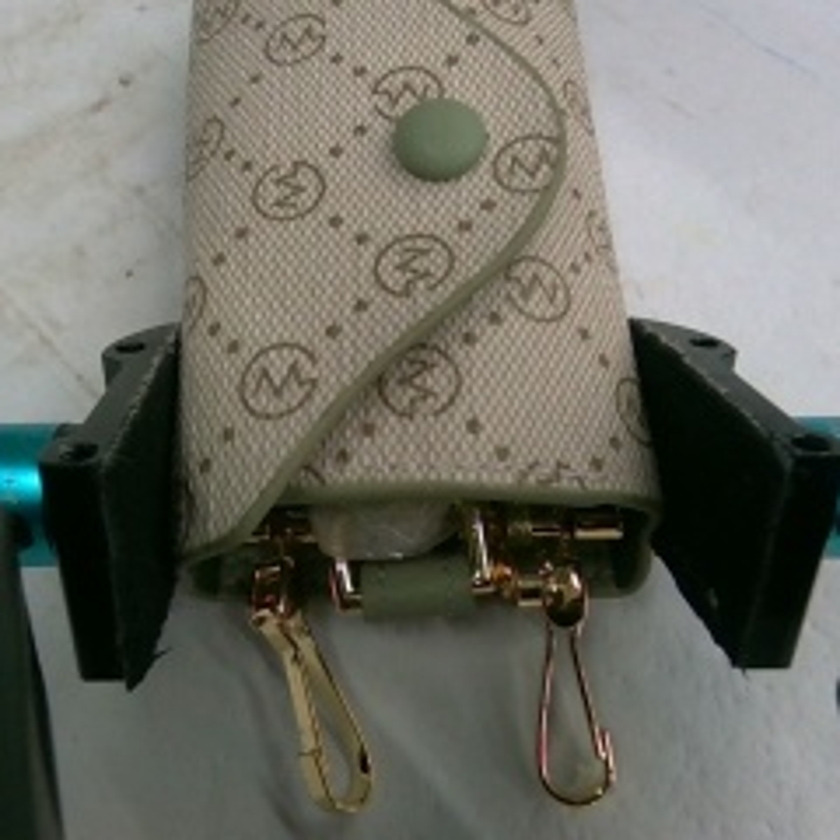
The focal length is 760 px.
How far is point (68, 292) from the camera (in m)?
0.12
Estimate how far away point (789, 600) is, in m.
0.07
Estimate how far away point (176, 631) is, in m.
0.10
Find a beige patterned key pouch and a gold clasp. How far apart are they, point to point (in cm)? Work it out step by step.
Beige patterned key pouch: at (414, 442), depth ≈ 7.5 cm
Gold clasp: at (565, 589), depth ≈ 8.3 cm
Offset in the image plane ≈ 2.4 cm
Depth offset = 8.3 - 7.5 = 0.8 cm
Distance = √(offset in the image plane² + depth offset²) = √(2.4² + 0.8²) = 2.5 cm
